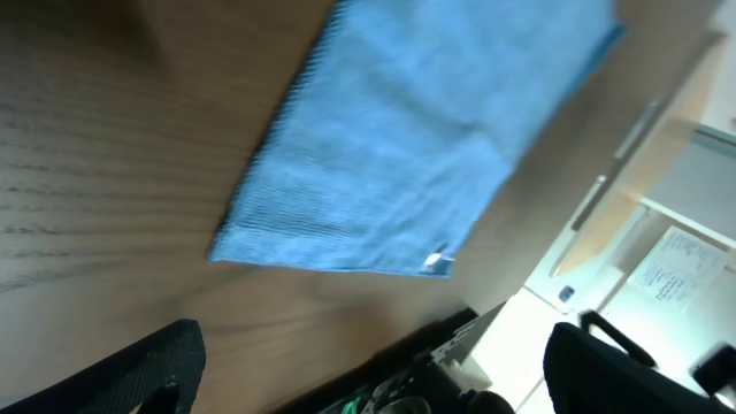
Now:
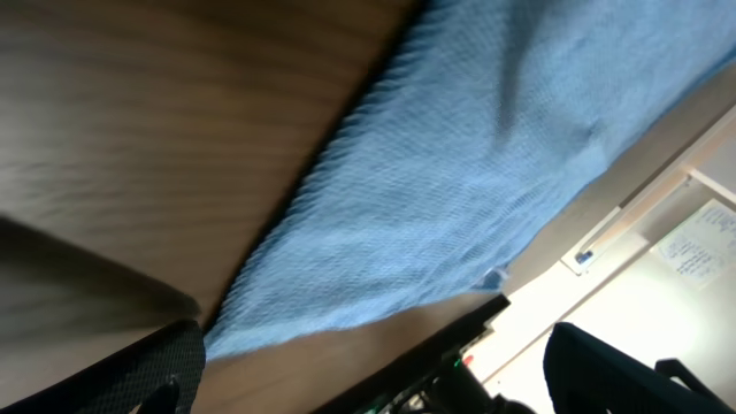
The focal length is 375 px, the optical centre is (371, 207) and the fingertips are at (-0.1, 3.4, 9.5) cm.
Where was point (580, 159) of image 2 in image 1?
[475, 152]
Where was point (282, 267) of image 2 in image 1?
[261, 186]
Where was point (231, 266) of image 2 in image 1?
[233, 177]
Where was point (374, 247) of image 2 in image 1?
[320, 190]
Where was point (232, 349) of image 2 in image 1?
[234, 249]
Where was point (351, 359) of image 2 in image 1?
[322, 335]
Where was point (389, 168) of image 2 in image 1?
[319, 129]
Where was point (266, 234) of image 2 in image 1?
[253, 156]
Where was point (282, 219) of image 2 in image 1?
[261, 146]
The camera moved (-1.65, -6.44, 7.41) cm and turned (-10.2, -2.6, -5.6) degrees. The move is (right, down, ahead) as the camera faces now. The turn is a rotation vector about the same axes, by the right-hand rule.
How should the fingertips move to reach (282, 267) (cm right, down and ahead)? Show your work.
In image 1: (261, 186)
Lens distortion: small
With the camera's turn undone = (261, 186) rotated by (10.2, 2.6, 5.6) degrees = (282, 108)
Disparity in y = 108 - 267 = -159 px
Pixels from centre = 108 - 207 = -99 px
Depth = (focal length * move down - pixels from centre * move ahead) / disparity = (375 * (-6.44) - (-99) * 7.41) / (-159) = (-2415 - (-733.59)) / (-159) = -1681.41 / (-159) = 10.6 cm
Right of the camera = (x - centre x) * depth / focal length = (282 - 371) * 10.6 / 375 = -2.5 cm
Down from the camera = (y - centre y) * depth / focal length = (267 - 207) * 10.6 / 375 = 1.7 cm
Offset = (right, down, depth) - fingertips = (-2.5, 1.7, 10.6) - (-0.1, 3.4, 9.5) = (-2.4, -1.7, 1.1) cm
Between the fingers? no
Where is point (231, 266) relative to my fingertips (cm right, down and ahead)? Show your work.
In image 1: (233, 177)
Lens distortion: small
With the camera's turn undone = (233, 177) rotated by (10.2, 2.6, 5.6) degrees = (255, 96)
Disparity in y = 96 - 266 = -170 px
Pixels from centre = 96 - 207 = -111 px
Depth = (focal length * move down - pixels from centre * move ahead) / disparity = (375 * (-6.44) - (-111) * 7.41) / (-170) = (-2415 - (-822.51)) / (-170) = -1592.49 / (-170) = 9.4 cm
Right of the camera = (x - centre x) * depth / focal length = (231 - 371) * 9.4 / 375 = -3.5 cm
Down from the camera = (y - centre y) * depth / focal length = (266 - 207) * 9.4 / 375 = 1.5 cm
Offset = (right, down, depth) - fingertips = (-3.5, 1.5, 9.4) - (-0.1, 3.4, 9.5) = (-3.4, -1.9, -0.1) cm
Between the fingers? maybe
